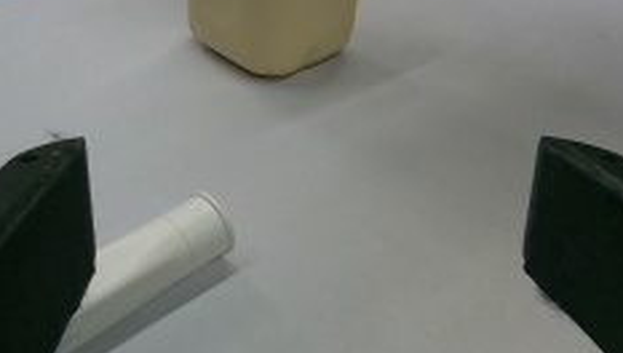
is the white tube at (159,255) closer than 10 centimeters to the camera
no
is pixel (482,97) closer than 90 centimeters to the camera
yes
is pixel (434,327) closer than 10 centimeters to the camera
no
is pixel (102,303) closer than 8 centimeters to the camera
no
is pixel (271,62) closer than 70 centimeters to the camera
yes
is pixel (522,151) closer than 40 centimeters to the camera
yes
